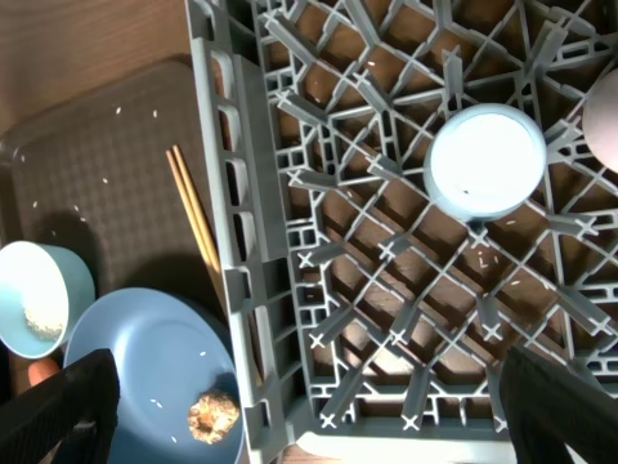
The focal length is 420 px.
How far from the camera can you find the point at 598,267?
275mm

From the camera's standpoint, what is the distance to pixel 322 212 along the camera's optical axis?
35.7cm

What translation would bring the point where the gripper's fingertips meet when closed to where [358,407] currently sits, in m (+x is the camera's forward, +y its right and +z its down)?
(0.259, 0.041, 0.115)

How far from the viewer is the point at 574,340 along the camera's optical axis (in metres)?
0.290

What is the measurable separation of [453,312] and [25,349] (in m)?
0.432

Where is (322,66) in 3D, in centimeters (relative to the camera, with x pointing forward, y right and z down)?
(33.7, 1.1, -13.4)

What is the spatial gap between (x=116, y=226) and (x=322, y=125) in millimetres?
247

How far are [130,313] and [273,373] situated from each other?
174 millimetres

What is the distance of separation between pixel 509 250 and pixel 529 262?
0.053 ft

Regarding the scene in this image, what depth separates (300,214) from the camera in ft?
1.188

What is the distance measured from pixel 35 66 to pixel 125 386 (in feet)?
1.209

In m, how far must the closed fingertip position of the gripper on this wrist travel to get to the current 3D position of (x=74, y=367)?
0.050

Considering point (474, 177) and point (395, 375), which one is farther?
point (395, 375)

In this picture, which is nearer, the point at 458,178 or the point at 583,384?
the point at 583,384

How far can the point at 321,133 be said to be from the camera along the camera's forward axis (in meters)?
0.340

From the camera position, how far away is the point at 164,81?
40.7 cm

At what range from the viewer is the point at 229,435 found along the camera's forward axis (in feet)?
1.259

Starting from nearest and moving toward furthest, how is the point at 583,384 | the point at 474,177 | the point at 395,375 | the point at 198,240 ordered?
the point at 583,384, the point at 474,177, the point at 395,375, the point at 198,240

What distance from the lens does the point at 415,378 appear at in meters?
0.307

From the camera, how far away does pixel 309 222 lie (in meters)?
0.349

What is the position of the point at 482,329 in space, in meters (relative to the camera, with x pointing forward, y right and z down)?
(0.315, 0.132, 0.074)

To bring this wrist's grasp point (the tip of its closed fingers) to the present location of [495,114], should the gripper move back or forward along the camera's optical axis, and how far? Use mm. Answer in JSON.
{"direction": "forward", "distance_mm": 116}

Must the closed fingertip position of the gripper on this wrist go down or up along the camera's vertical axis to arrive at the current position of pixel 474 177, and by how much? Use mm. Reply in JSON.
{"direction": "up", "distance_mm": 63}

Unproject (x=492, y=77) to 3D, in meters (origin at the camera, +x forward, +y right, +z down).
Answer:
(0.294, 0.131, -0.110)

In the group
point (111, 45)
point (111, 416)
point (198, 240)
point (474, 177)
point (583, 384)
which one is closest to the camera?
point (583, 384)

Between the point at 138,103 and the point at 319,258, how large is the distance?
10.45 inches

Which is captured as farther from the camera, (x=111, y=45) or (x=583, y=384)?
(x=111, y=45)
